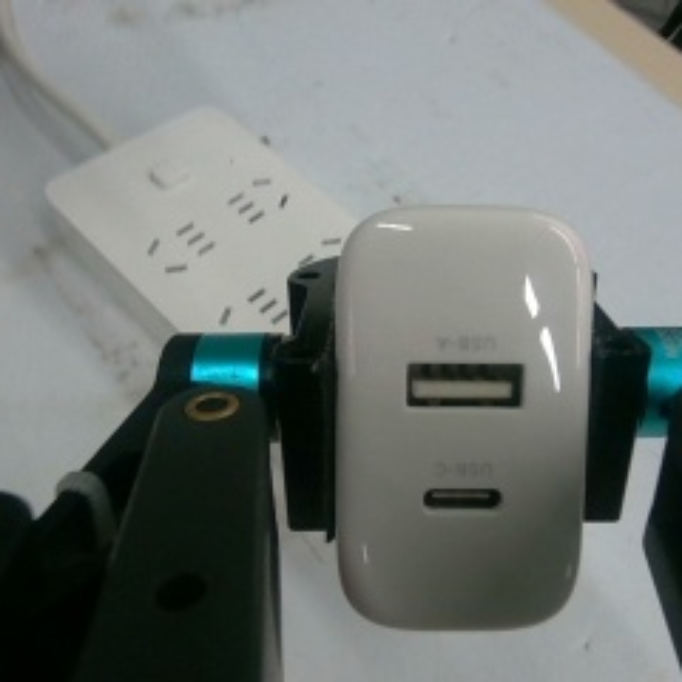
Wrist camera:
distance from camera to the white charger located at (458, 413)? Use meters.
Around 0.078 m.
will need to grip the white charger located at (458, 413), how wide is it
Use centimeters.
Around 3.2 cm.
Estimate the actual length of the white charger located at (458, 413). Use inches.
Around 2.1 in.
